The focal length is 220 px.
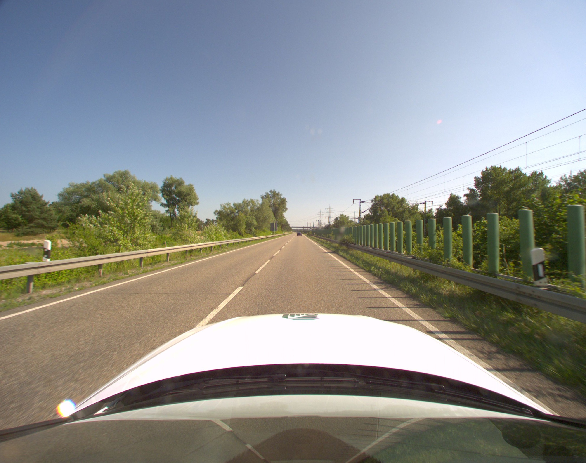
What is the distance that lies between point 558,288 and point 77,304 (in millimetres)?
8265

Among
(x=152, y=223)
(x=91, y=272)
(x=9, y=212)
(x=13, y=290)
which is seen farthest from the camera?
(x=9, y=212)

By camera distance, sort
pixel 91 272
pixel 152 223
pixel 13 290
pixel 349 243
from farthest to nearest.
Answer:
1. pixel 349 243
2. pixel 152 223
3. pixel 91 272
4. pixel 13 290

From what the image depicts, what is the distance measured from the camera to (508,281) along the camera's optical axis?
3.68 metres

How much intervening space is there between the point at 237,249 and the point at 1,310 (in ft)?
48.6

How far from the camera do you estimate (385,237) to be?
984cm

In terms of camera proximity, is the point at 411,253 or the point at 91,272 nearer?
the point at 411,253

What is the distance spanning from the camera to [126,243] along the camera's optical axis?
1116cm

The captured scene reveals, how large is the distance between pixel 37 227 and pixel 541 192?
127207 mm

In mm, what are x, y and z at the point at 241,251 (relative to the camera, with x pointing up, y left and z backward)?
(-1650, 4462, -17568)

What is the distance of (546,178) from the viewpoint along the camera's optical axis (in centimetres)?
5750

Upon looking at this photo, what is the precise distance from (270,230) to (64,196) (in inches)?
1816

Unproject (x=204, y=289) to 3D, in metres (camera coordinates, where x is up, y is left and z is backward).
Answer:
(-1.56, 2.47, -5.84)

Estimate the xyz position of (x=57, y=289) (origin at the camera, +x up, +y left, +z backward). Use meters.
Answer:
(-1.68, 6.91, -6.33)

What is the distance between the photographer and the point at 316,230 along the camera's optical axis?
164 ft

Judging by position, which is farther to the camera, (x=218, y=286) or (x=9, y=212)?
(x=9, y=212)

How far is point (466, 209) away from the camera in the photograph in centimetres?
6632

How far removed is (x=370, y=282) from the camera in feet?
21.2

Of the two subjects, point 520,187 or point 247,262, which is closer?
point 247,262

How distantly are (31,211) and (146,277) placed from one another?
81.5 m

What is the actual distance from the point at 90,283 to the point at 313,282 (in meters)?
7.18

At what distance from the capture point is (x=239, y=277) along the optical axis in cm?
731

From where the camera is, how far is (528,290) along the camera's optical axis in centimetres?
335
